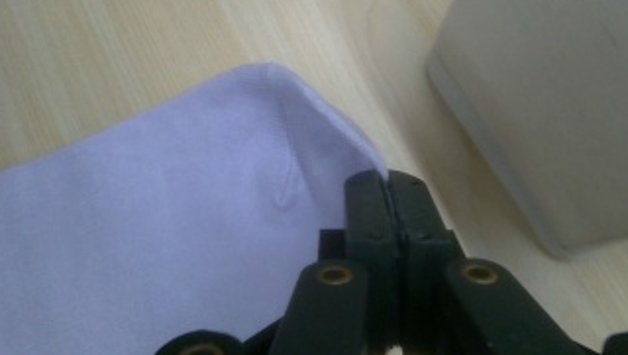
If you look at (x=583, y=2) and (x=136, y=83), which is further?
(x=136, y=83)

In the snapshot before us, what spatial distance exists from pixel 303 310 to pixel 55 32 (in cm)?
18.7

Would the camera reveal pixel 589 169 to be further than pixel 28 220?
No

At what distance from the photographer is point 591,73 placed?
0.106 metres

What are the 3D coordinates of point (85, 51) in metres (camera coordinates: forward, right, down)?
(0.187, -0.097, -0.054)

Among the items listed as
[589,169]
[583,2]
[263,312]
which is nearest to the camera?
[583,2]

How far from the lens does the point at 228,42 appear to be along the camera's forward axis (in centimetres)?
18.8

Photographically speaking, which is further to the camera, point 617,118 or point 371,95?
point 371,95

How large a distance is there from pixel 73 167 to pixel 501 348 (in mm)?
168

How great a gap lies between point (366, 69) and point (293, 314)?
14.3 centimetres

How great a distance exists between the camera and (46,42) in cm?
18.8

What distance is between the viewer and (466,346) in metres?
0.059

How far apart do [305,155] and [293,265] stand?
0.128 ft

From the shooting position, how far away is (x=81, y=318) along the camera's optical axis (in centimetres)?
14.4

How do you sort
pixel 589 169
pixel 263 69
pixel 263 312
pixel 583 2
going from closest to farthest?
pixel 583 2 → pixel 589 169 → pixel 263 312 → pixel 263 69

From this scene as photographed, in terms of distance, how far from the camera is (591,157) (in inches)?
4.72

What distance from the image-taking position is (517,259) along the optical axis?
0.541 ft

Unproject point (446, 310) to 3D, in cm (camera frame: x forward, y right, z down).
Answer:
(6.8, 2.1, 2.2)

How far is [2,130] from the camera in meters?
0.179

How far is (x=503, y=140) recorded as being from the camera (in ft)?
0.518

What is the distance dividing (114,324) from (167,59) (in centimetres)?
10.7

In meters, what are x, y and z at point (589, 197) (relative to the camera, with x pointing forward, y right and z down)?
(0.129, 0.087, 0.006)

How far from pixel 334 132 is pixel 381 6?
8.6 cm
